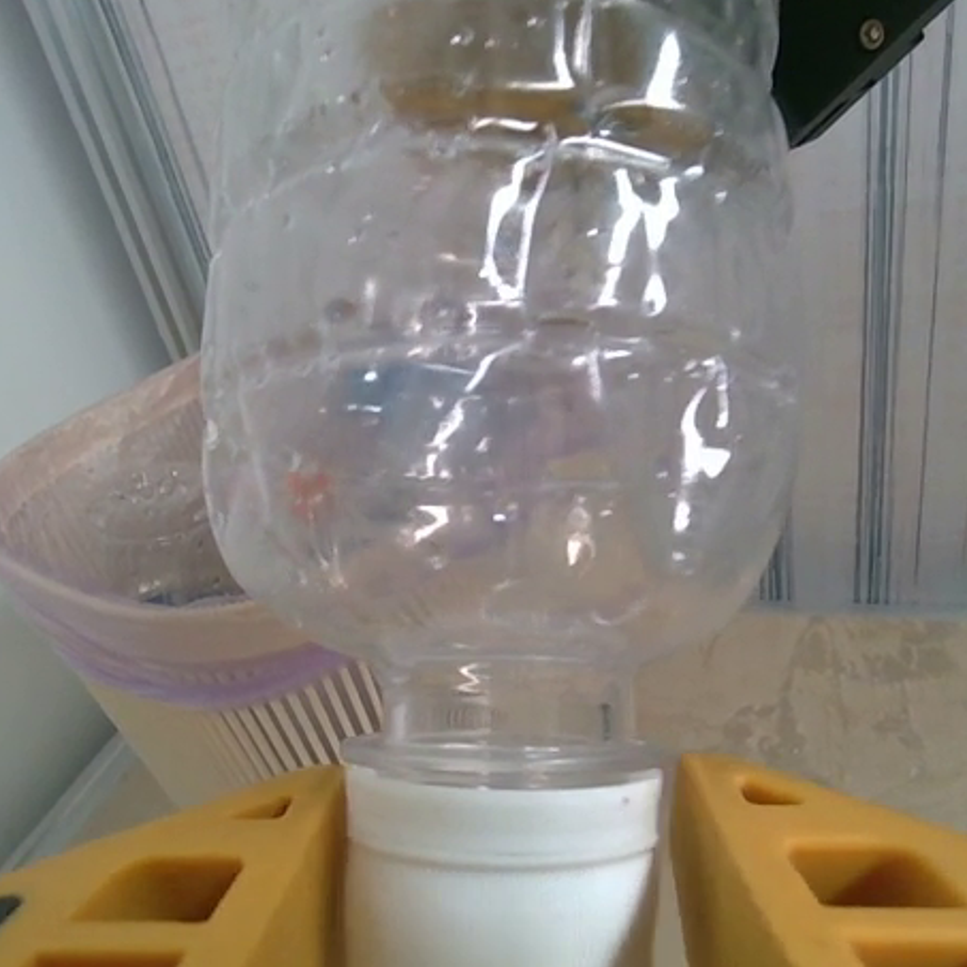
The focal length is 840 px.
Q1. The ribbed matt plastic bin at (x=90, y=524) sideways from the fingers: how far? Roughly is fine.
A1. 20 centimetres left

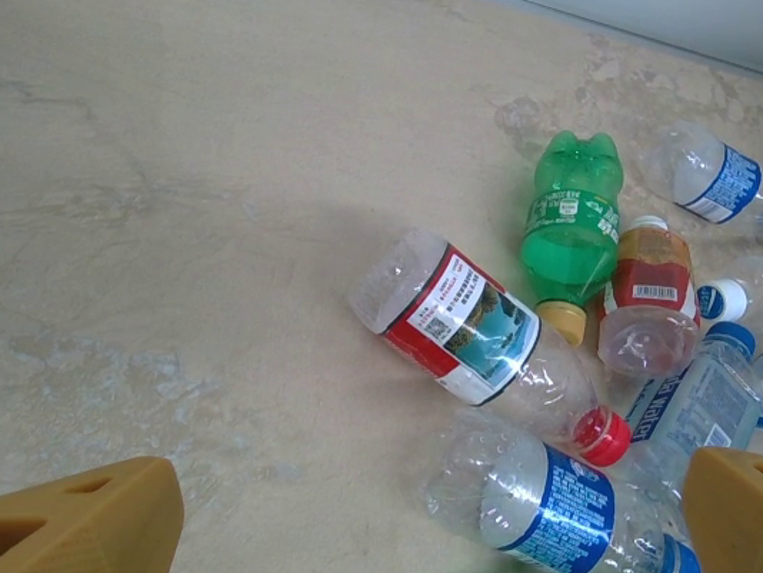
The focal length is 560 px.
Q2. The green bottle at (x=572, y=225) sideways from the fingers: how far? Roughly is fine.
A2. 9 centimetres right

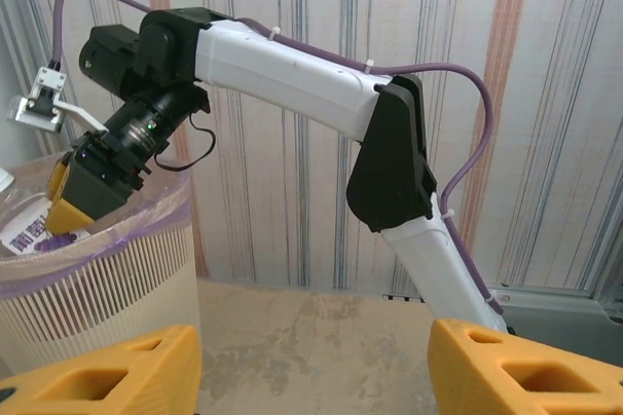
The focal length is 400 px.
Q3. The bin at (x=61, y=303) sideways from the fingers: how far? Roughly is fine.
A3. 23 centimetres left

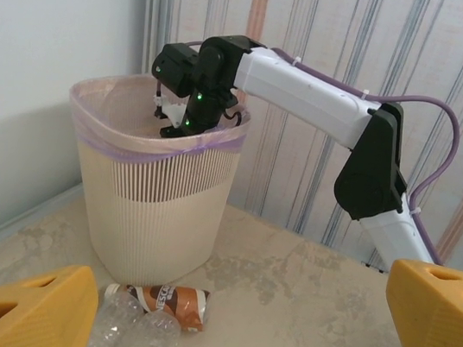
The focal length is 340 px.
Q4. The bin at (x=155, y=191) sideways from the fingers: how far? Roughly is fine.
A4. 11 centimetres left

